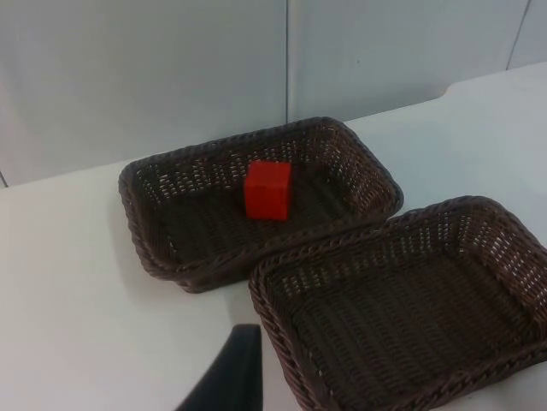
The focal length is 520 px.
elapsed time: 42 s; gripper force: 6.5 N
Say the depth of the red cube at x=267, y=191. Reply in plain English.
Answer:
Somewhere near 57.9 cm.
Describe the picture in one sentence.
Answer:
Two dark brown woven baskets sit on a white surface, one holding a red block and the other empty, with a dark gripper part at the bottom edge.
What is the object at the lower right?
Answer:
It is an empty dark brown woven basket.
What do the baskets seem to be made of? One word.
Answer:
Wicker
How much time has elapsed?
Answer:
42 s
